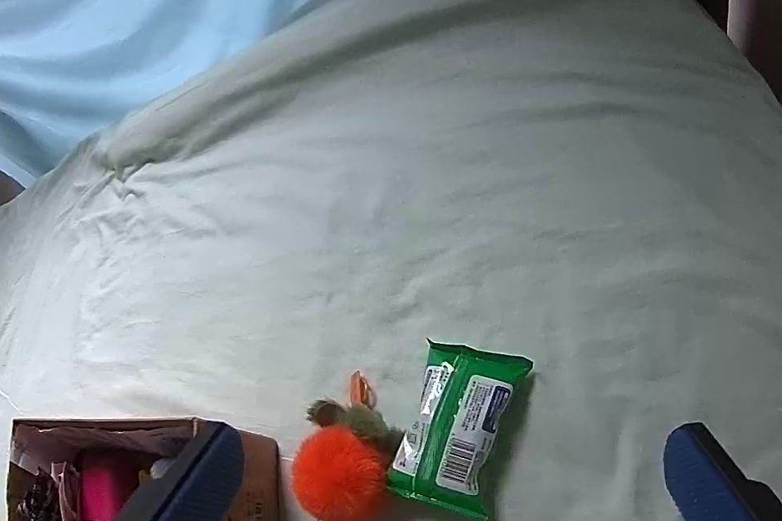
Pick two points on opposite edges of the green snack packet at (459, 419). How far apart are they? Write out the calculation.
Physical span ~ 10.8 cm
Edge pixels: (436, 504), (479, 350)
Span in pixels = sqrt((479 - 436)**2 + (504 - 350)**2) = 160 px
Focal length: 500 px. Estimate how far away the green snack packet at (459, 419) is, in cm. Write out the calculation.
Depth = focal length * physical span / span in pixels = 500 * 10.8 / 160 = 33.8 cm
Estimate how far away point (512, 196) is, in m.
0.404
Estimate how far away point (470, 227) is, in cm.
40.4
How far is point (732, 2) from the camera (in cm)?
60.1
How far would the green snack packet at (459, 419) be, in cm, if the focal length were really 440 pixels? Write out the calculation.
Depth = focal length * physical span / span in pixels = 440 * 10.8 / 160 = 29.7 cm
